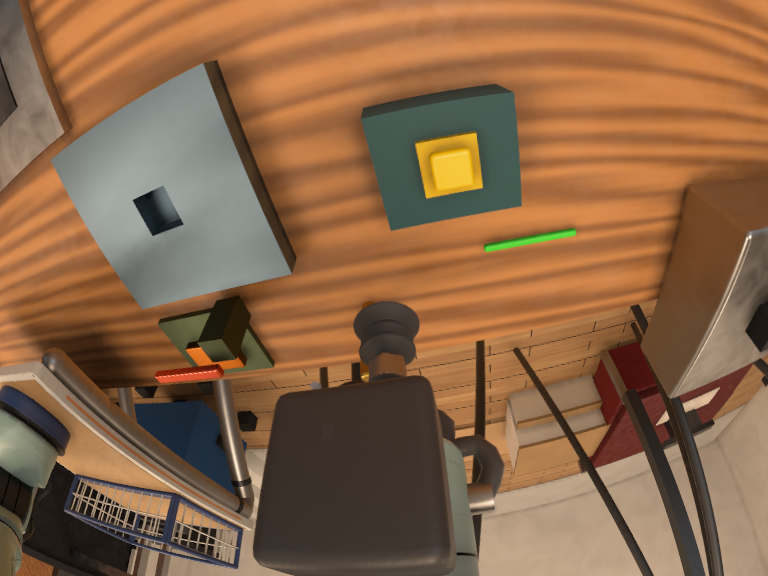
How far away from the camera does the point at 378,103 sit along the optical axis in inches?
13.09

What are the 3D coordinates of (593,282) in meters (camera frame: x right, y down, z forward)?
(0.321, -0.008, 0.488)

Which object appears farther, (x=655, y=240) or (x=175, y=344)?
(x=175, y=344)

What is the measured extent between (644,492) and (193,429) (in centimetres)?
543.0

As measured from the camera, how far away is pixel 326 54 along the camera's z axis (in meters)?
0.30

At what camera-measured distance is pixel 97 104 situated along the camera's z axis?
29.6 centimetres

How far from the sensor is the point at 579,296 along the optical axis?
19.88 inches

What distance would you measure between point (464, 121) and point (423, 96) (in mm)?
58

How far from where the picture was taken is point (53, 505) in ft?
4.12

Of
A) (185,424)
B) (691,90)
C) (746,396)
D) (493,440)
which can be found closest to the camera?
(691,90)

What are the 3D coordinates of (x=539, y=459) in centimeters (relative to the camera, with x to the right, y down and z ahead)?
(98.7, 108.9, 196.2)

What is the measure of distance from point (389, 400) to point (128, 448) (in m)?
0.67

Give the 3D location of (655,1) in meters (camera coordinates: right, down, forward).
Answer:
(0.306, -0.323, 0.229)

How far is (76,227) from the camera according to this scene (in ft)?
1.31

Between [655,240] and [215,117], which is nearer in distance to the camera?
[215,117]

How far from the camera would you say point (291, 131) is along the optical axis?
0.35 m

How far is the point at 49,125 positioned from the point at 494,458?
0.56 meters

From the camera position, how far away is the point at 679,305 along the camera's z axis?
0.44 metres

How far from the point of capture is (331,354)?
1.878 ft

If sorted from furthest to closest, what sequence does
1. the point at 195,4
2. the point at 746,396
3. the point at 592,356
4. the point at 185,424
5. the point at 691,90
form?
1. the point at 746,396
2. the point at 592,356
3. the point at 185,424
4. the point at 691,90
5. the point at 195,4

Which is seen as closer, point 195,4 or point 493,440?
point 195,4

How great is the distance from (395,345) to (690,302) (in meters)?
0.55

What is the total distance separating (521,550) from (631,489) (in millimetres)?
1774
